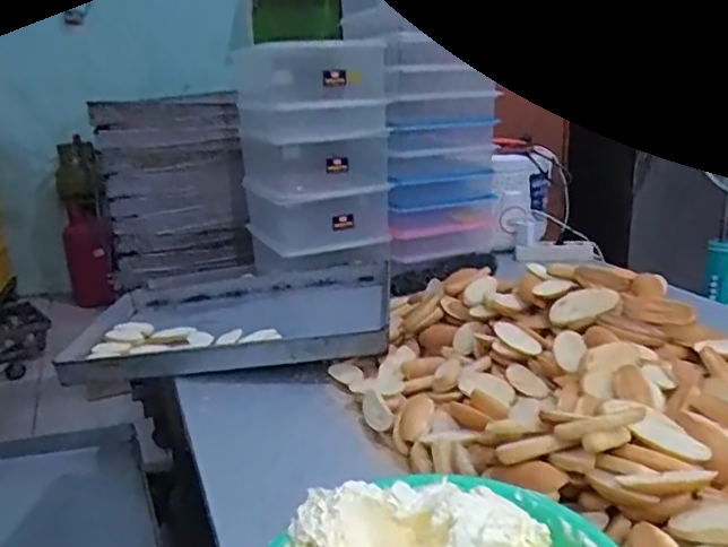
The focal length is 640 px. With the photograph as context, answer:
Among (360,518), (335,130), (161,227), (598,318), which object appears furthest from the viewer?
(161,227)

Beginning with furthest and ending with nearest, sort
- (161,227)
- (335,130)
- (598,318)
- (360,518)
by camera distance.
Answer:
(161,227)
(335,130)
(598,318)
(360,518)

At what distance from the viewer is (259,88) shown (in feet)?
5.16

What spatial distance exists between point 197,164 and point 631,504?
1.34 metres

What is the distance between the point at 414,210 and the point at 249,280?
412mm

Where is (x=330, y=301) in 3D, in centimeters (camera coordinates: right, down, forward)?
(-6.9, 5.7, 132.4)

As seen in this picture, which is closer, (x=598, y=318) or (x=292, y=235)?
(x=598, y=318)

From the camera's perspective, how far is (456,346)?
1.01m

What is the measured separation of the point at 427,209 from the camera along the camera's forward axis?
150.4 cm

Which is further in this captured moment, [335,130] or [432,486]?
[335,130]

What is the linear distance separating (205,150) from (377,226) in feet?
1.72

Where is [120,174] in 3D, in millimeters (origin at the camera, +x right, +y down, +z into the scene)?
(-592, -240, 1558)

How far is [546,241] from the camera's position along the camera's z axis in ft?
5.53

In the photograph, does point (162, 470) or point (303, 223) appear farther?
point (162, 470)

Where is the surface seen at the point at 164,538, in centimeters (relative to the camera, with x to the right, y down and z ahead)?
(-47.7, 63.4, 153.4)

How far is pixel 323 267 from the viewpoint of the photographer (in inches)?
56.66

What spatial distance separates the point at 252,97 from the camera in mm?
1579

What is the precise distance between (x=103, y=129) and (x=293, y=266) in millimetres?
575

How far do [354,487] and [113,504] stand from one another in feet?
3.71

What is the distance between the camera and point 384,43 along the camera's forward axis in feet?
4.64

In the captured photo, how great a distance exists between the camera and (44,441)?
60.20 inches

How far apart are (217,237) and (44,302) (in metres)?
1.14

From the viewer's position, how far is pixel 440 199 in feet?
4.96
